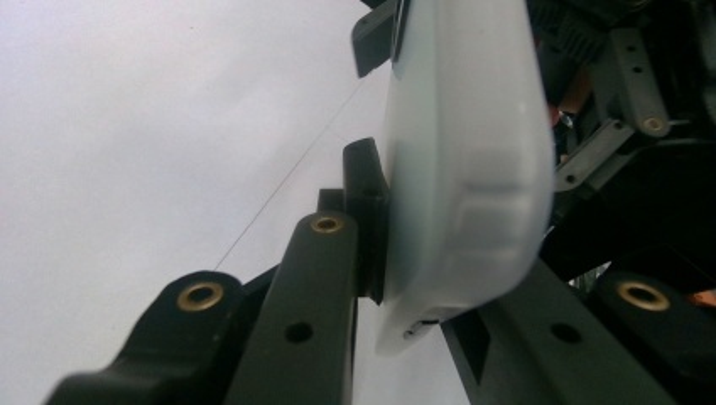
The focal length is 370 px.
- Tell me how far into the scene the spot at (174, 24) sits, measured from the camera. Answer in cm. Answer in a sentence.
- The camera sees the spot at (174, 24) at a depth of 30.5 centimeters.
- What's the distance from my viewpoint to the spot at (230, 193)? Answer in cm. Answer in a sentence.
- The z-distance from the camera to the spot at (230, 193) is 24.7 centimeters.
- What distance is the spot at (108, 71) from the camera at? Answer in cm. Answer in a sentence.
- By my estimate, the spot at (108, 71) is 25.3 centimeters from the camera.
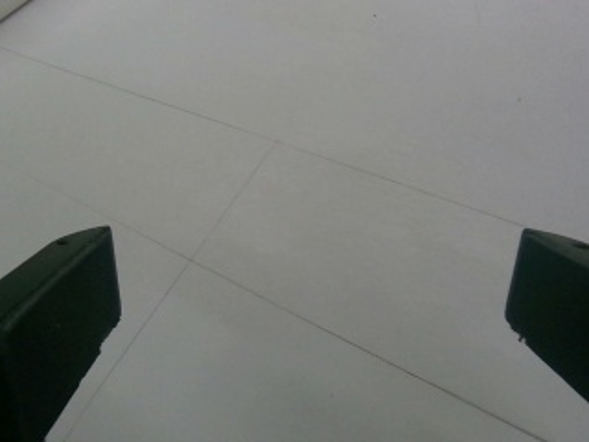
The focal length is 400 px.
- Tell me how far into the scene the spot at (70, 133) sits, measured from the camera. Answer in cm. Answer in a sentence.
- The camera sees the spot at (70, 133) at a depth of 27.7 centimeters.
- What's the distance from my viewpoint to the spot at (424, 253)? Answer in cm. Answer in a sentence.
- The z-distance from the camera to the spot at (424, 253) is 20.5 centimeters.
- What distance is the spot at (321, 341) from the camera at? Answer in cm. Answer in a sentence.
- By my estimate, the spot at (321, 341) is 18.6 centimeters from the camera.
